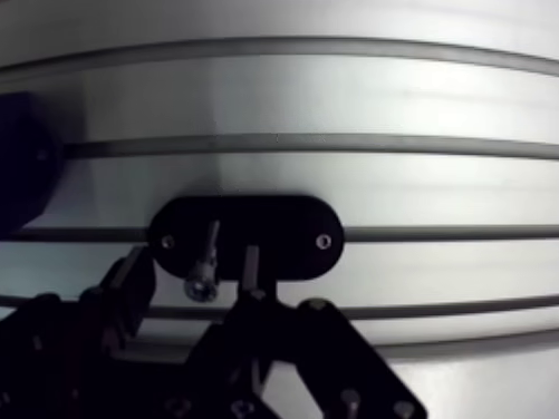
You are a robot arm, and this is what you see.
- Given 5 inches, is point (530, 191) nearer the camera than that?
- Nope.
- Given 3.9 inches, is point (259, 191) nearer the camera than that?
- Nope.
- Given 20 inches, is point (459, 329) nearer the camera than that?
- Yep.
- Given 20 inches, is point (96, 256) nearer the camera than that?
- Yep.
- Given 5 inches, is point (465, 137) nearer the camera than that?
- Nope.
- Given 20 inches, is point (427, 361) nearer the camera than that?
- Yep.
